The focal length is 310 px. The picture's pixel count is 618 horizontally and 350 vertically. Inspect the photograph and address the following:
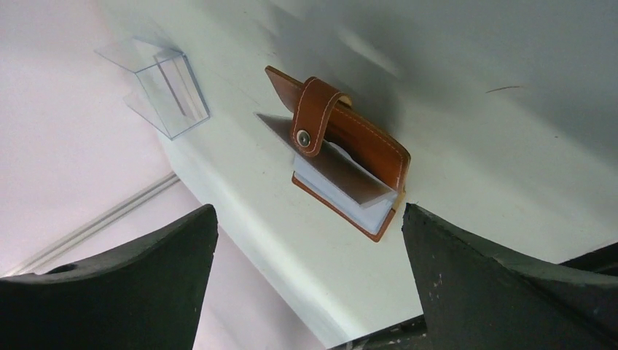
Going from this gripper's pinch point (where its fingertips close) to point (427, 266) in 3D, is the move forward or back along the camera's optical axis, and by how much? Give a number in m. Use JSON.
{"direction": "back", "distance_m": 0.030}

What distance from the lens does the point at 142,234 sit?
3.124ft

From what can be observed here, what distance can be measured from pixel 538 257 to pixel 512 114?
85 millimetres

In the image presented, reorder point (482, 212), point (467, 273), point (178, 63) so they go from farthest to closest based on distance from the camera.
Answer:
point (178, 63), point (482, 212), point (467, 273)

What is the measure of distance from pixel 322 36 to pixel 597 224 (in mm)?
168

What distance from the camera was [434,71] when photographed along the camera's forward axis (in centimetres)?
15.0

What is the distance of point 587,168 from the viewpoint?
0.126m

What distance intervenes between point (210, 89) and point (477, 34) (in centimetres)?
30.4

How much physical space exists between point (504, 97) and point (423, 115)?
42 mm

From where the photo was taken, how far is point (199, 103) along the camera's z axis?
401 millimetres

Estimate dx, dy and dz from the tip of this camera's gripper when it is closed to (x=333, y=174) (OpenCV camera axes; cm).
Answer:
(1.3, -1.8, 2.6)

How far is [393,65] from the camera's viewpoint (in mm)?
165

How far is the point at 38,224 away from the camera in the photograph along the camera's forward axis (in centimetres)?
76.6

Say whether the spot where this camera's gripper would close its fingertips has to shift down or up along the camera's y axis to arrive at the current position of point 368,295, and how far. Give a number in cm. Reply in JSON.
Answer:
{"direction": "down", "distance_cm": 12.7}

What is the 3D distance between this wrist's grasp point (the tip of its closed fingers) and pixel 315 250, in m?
0.283

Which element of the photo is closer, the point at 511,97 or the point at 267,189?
the point at 511,97

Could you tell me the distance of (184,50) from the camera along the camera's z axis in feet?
1.170

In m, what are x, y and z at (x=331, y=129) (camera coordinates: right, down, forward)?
(0.012, -0.027, 0.177)

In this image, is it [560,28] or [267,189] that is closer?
[560,28]

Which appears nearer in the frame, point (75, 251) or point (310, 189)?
point (310, 189)

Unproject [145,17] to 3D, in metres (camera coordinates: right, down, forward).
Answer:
(-0.208, -0.199, 0.388)

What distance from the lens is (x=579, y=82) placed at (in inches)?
4.42

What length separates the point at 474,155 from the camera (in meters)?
0.161

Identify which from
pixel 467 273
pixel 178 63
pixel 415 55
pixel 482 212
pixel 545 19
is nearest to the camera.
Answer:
pixel 467 273

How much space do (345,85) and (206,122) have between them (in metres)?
0.299

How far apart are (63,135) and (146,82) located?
0.446m

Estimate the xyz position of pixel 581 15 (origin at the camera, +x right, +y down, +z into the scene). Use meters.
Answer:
(0.089, -0.053, 0.102)
